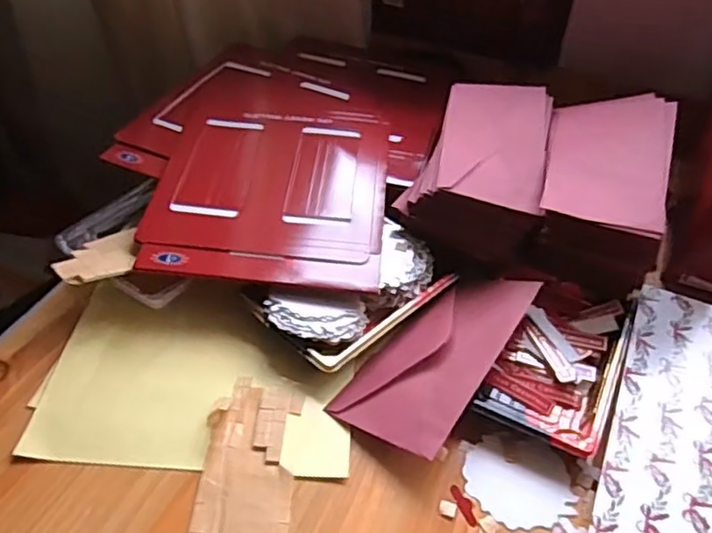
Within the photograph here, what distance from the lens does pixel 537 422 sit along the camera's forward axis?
1.528 ft

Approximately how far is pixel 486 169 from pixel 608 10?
0.880 feet

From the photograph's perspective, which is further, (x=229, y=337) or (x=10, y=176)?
(x=10, y=176)

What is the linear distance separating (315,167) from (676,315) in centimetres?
34.0

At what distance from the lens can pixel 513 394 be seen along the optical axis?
48.0 centimetres

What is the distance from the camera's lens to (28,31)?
959mm

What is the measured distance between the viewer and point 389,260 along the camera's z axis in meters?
0.542

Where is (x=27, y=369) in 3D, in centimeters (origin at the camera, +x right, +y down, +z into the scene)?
(-24.7, 7.7, 48.2)

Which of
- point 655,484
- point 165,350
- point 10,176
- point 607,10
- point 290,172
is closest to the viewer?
point 655,484

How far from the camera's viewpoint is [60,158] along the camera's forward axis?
110.6 centimetres

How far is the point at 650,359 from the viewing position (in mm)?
483

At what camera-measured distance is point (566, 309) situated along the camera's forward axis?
53.6cm

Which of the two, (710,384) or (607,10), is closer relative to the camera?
(710,384)

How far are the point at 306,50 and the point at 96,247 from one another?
1.299ft

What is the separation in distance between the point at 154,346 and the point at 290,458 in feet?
0.494

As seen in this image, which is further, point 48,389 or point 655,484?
point 48,389

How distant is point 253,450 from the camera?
438 mm

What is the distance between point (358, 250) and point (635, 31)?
1.298 ft

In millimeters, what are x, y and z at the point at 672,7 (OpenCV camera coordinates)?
(319, -261, 646)

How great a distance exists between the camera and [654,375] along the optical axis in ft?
1.548

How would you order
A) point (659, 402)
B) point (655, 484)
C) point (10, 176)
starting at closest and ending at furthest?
1. point (655, 484)
2. point (659, 402)
3. point (10, 176)

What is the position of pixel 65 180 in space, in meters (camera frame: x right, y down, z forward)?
(-0.510, -0.151, 1.125)

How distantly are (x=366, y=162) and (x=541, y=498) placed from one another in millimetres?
341
